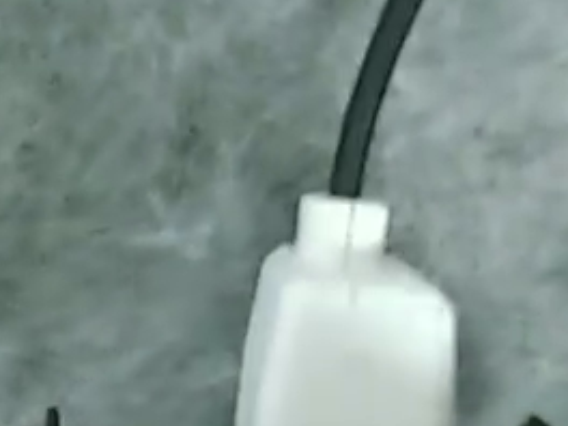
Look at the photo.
Please report the distance between the lens and pixel column 231, row 246. (in mm) No need to be exact. Spell it out.
Answer: one hundred eleven millimetres
How distant is pixel column 265, row 164 from pixel column 149, row 381? (in mm) No need to be exact. Spell it out.
Answer: thirty-one millimetres
I'd like the distance from the camera to pixel column 149, row 381. (in mm) No need to be exact. Spell it out.
Answer: one hundred sixteen millimetres
What distance separates pixel column 166, row 209 from the camera? (in mm) No need to be exact. Spell it out.
Answer: one hundred eight millimetres
How far does the camera sit from pixel column 265, row 164? (in mm) No need to be exact. Spell it out.
Answer: one hundred seven millimetres
